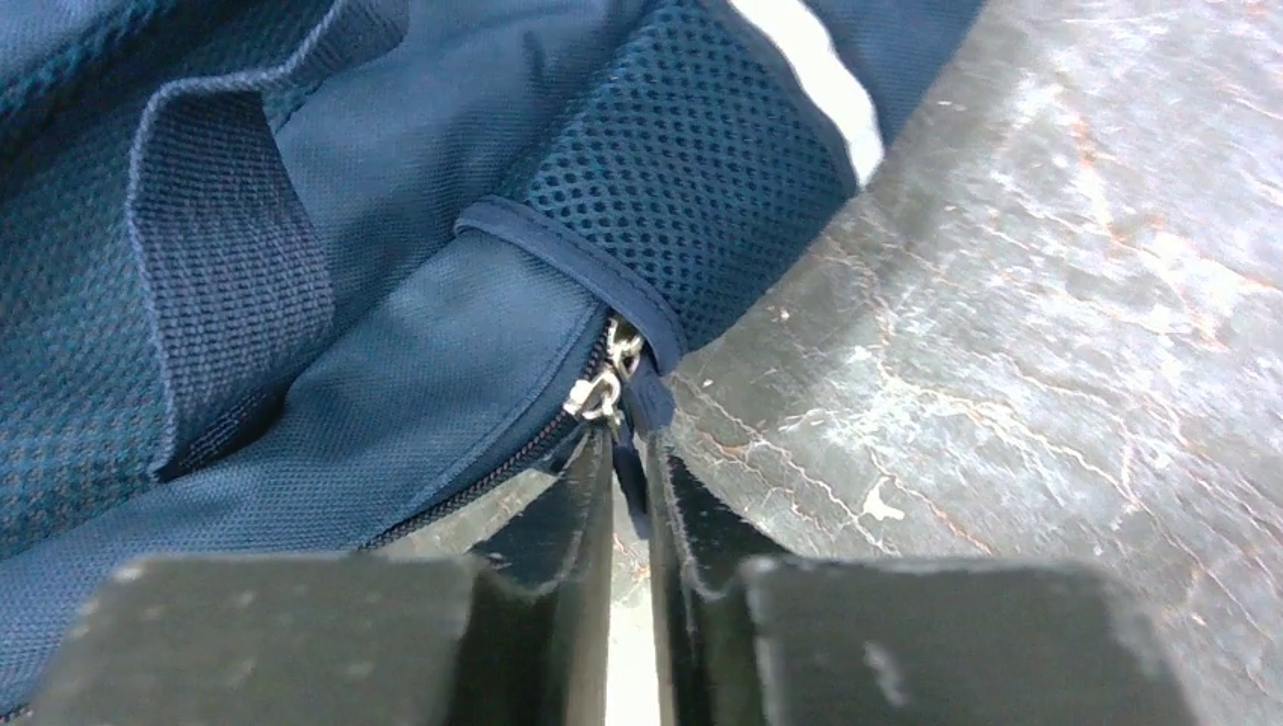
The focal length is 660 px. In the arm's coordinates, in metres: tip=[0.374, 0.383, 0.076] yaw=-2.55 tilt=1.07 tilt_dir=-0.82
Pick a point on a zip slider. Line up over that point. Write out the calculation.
Zip slider: pixel (590, 404)
Where the gripper would land: (633, 439)
Offset right in the picture ≈ -0.008 m
Offset up in the picture ≈ 0.008 m
Picture right, in the arm's axes = (cos(yaw), sin(yaw)) = (cos(-2.55), sin(-2.55)) = (-0.830, -0.558)
Picture up, in the arm's axes = (-sin(yaw), cos(yaw)) = (0.558, -0.830)
Move = offset right × picture right + offset up × picture up = -0.008 × (-0.830, -0.558) + 0.008 × (0.558, -0.830) = (0.011, -0.002) m
Goal = tip + move = (0.374, 0.383) + (0.011, -0.002) = (0.385, 0.381) m
Length of the move = √(0.011² + (-0.002)²) = 0.011 m
Lined up to begin with (within 0.02 m)? 0.011 < 0.02, so yes
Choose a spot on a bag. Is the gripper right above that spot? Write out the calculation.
Bag: pixel (389, 220)
Where the gripper would land: (633, 439)
Offset right in the picture ≈ -0.059 m
Offset up in the picture ≈ 0.055 m
Picture right, in the arm's axes = (cos(yaw), sin(yaw)) = (cos(-2.55), sin(-2.55)) = (-0.830, -0.558)
Picture up, in the arm's axes = (-sin(yaw), cos(yaw)) = (0.558, -0.830)
Move = offset right × picture right + offset up × picture up = -0.059 × (-0.830, -0.558) + 0.055 × (0.558, -0.830) = (0.080, -0.013) m
Goal = tip + move = (0.374, 0.383) + (0.080, -0.013) = (0.454, 0.370) m
Length of the move = √(0.080² + (-0.013)²) = 0.081 m
Lined up (within 0.02 m)? 0.081 ≥ 0.02, so no
